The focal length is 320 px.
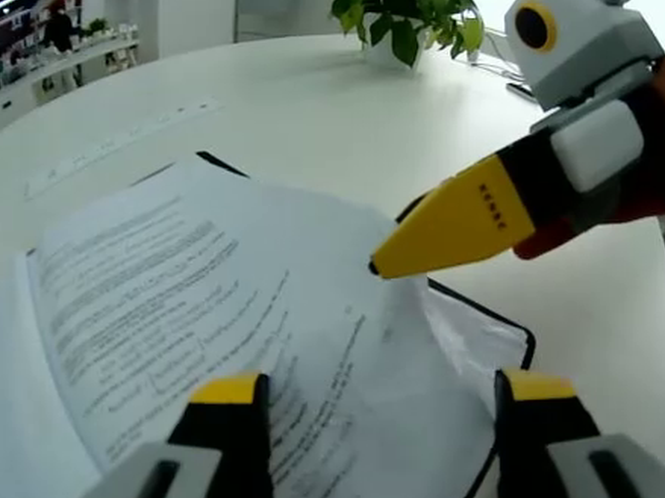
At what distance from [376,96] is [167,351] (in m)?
0.45

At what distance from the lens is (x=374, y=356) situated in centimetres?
13.7

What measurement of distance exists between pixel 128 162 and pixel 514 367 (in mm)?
368

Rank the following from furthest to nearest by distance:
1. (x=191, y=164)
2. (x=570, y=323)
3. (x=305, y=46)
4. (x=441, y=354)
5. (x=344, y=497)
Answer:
(x=305, y=46) → (x=191, y=164) → (x=570, y=323) → (x=441, y=354) → (x=344, y=497)

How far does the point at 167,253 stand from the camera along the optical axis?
0.18 metres

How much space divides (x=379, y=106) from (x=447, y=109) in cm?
11.6

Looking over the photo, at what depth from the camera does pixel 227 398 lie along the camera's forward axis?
0.09m

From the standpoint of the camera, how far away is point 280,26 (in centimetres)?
252.4

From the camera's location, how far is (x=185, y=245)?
0.610ft

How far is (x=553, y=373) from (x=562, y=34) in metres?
0.17

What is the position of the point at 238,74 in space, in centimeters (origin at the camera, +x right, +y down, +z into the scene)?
(-19.2, -32.7, 52.9)

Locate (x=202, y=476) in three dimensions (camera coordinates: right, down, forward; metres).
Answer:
(-0.030, 0.048, 0.051)

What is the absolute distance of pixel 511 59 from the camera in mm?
1606

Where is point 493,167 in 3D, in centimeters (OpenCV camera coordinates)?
(4.6, -2.3, 8.1)

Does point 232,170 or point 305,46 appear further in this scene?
point 305,46

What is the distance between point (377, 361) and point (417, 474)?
5.4 cm

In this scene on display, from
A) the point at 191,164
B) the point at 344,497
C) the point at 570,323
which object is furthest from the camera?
the point at 191,164

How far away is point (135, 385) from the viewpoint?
118 millimetres

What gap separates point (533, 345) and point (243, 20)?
3.72m

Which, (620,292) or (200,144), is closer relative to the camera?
(620,292)

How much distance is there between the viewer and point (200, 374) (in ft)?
0.42

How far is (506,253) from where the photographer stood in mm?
204

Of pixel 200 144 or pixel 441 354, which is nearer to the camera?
pixel 441 354
